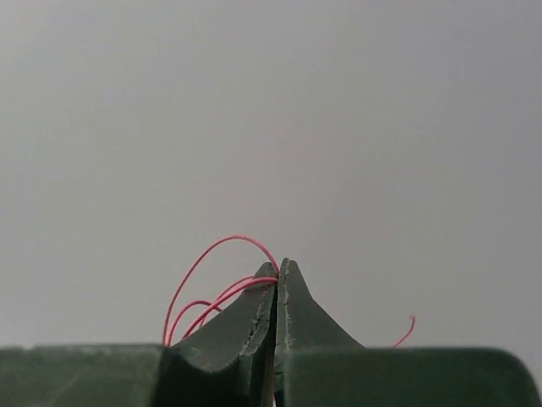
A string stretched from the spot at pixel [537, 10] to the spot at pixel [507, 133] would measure 10.3 cm.
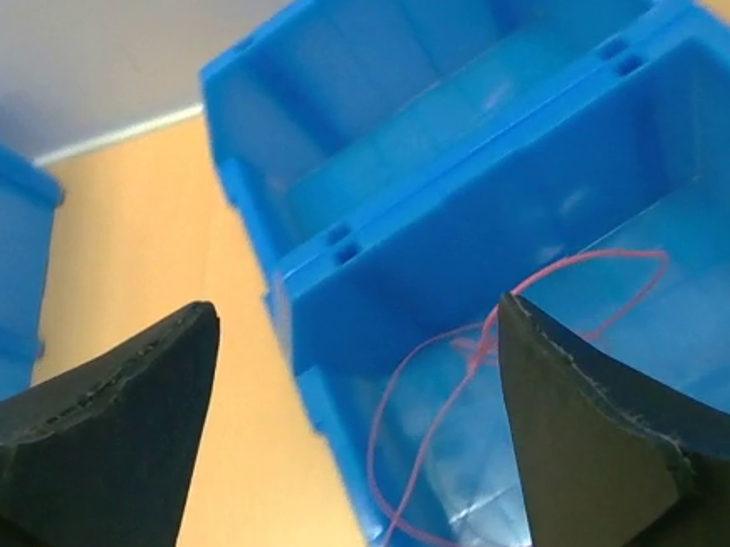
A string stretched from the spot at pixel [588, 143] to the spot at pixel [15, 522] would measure 25.4 cm.
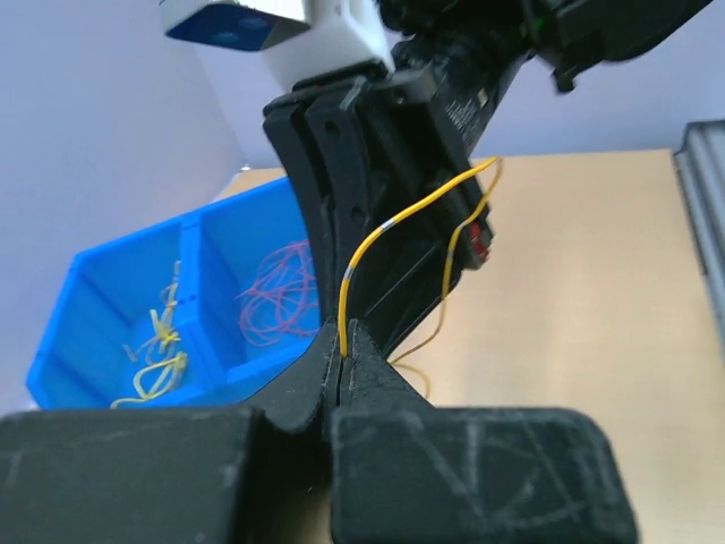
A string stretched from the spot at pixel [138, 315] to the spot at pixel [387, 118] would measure 54.3 cm.
